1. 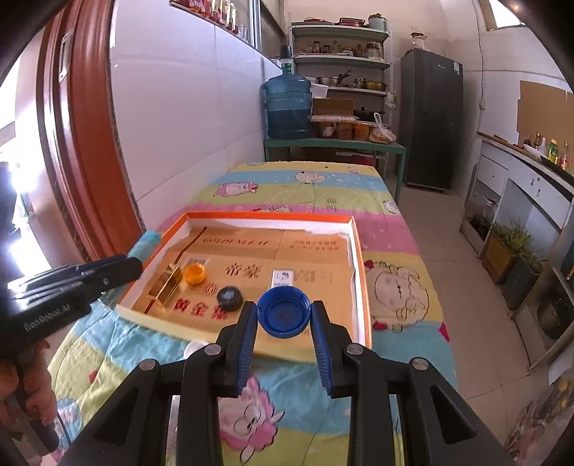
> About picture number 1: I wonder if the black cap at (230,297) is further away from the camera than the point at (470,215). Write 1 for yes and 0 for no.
0
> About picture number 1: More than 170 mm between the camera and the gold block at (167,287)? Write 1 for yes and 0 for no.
1
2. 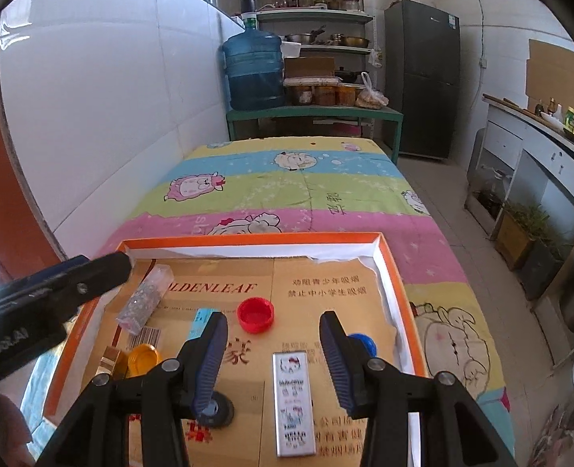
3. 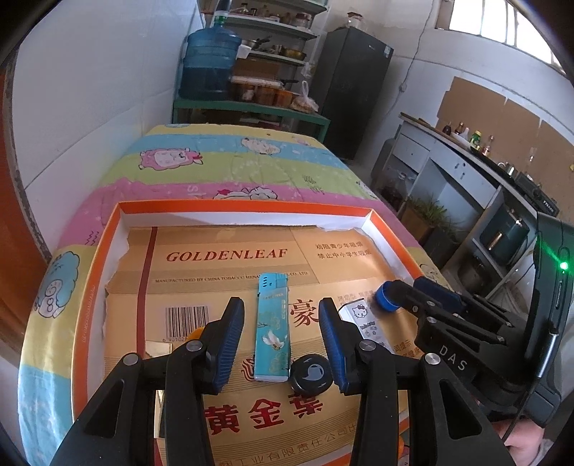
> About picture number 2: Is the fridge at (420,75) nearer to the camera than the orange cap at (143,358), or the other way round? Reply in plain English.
The orange cap is closer.
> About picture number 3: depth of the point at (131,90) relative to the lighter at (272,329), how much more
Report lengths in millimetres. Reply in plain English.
Roughly 152 mm.
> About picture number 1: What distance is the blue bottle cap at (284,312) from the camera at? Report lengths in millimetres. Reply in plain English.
About 123 mm.
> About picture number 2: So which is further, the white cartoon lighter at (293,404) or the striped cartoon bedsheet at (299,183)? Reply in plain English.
I think the striped cartoon bedsheet.
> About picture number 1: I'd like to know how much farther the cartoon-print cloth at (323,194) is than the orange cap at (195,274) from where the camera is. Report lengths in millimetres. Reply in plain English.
Around 225 mm, I think.
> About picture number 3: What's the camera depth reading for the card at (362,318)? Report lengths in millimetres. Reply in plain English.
About 166 mm from the camera.
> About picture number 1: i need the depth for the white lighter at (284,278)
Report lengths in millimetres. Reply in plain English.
Roughly 262 mm from the viewpoint.
